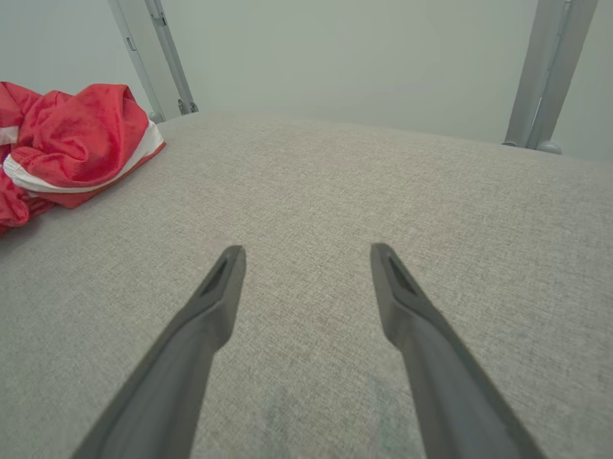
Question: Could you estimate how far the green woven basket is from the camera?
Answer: no green woven basket visible

Question: Find the garment. Give the pixel, then the depth in centimetres.
Answer: 42,159, 29.0 centimetres

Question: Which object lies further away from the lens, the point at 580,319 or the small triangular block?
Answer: no small triangular block visible

